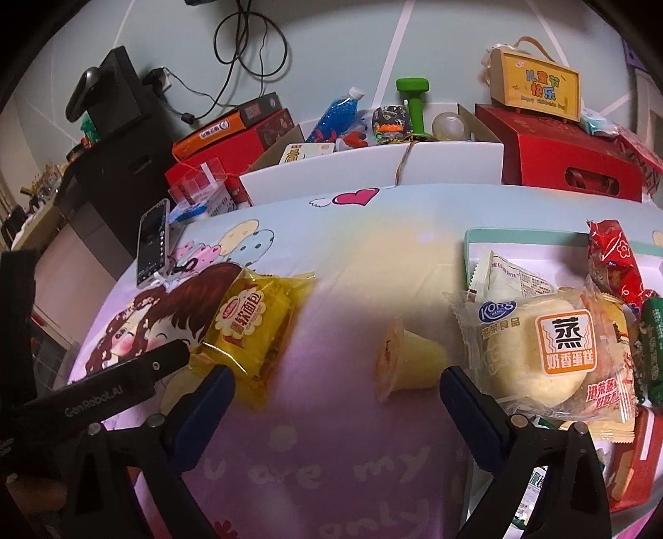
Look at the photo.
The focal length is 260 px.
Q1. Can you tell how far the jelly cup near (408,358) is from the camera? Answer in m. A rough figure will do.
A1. 0.13

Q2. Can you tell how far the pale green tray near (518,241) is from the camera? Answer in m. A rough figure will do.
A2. 0.17

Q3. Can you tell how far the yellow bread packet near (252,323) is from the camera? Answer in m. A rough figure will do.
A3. 0.16

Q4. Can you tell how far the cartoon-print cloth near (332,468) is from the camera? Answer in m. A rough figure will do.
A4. 0.12

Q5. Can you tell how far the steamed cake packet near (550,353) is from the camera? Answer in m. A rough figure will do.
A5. 0.07

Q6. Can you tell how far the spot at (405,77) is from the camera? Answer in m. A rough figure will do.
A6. 0.41

